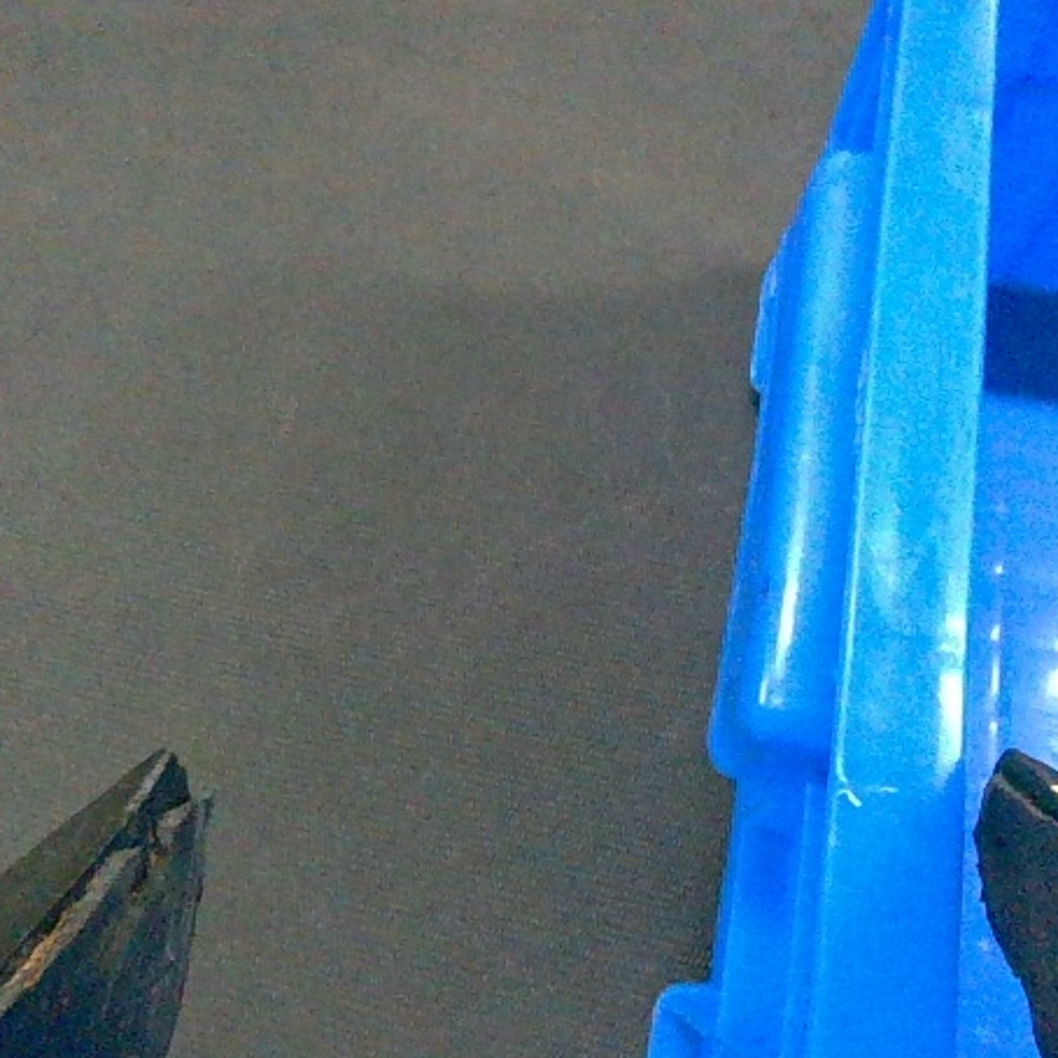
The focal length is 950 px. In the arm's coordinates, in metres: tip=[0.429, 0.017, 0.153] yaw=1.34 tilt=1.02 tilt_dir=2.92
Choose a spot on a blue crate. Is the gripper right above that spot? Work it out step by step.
Blue crate: at (900, 488)
Going straight down, the gripper lands at: (571, 965)
Offset right in the image ≈ 0.041 m
Offset up in the image ≈ 0.037 m
Image right, in the arm's axes = (cos(yaw), sin(yaw)) = (cos(1.34), sin(1.34)) = (0.229, 0.973)
Image up, in the arm's axes = (-sin(yaw), cos(yaw)) = (-0.973, 0.229)
Move = offset right × image right + offset up × image up = 0.041 × (0.229, 0.973) + 0.037 × (-0.973, 0.229) = (-0.027, 0.048) m
Target = tip + move = (0.429, 0.017) + (-0.027, 0.048) = (0.402, 0.065) m
Distance to move = √((-0.027)² + 0.048²) = 0.055 m
Lined up (within 0.02 m)? 0.055 ≥ 0.02, so no
